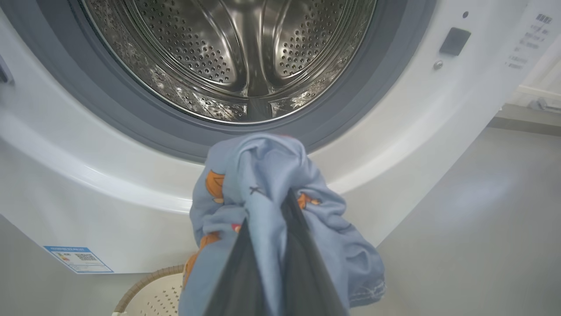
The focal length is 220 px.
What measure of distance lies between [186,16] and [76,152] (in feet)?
1.160

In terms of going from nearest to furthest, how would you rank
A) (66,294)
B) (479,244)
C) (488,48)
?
(488,48) < (66,294) < (479,244)

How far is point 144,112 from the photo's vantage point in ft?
0.716

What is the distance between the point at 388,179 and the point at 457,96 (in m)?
0.121

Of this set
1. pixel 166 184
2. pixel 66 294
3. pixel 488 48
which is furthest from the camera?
pixel 66 294

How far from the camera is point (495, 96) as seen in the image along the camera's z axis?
210mm

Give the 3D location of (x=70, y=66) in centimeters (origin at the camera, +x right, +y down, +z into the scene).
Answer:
(-16.7, -6.9, 16.0)

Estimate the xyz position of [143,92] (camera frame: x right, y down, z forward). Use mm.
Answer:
(-163, -71, 248)

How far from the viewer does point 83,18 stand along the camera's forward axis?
190 millimetres

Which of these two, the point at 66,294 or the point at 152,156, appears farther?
the point at 66,294

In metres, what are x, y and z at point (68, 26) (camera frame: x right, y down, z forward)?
(-0.176, -0.104, 0.163)

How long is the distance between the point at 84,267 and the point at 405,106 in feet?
1.744

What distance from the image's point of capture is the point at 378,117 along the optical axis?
0.236 metres

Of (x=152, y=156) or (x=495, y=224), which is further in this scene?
(x=495, y=224)

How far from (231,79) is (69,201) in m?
0.385

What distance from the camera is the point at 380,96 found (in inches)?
8.55

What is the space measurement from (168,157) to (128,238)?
6.29 inches

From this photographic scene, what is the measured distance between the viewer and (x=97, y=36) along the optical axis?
0.208 m

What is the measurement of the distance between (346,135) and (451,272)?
511mm

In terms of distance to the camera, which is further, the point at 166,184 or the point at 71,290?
the point at 71,290

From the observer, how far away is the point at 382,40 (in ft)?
0.627

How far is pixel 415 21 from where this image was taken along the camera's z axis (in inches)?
6.64

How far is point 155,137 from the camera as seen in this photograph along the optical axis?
21.7 cm
